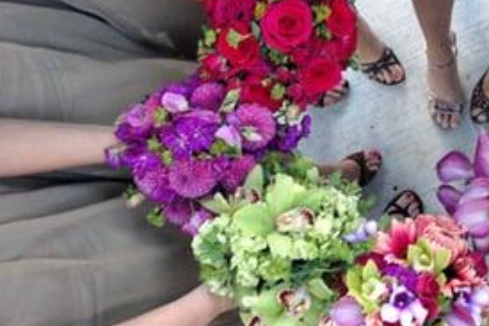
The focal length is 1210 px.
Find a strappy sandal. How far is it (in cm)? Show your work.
Position in the image: (441, 104)
Edges: (445, 130), (454, 34)
Span in the image = √((454 − 445)² + (130 − 34)²) = 96 px
Physical span ≈ 17.7 cm
Distance from the camera = focal length × physical span ÷ span in the image = 1210 × 17.7 ÷ 96 = 223.1 cm
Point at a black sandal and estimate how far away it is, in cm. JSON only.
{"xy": [484, 102], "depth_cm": 220.6}
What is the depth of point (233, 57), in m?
1.522
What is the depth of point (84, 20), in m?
1.621
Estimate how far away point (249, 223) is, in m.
1.432
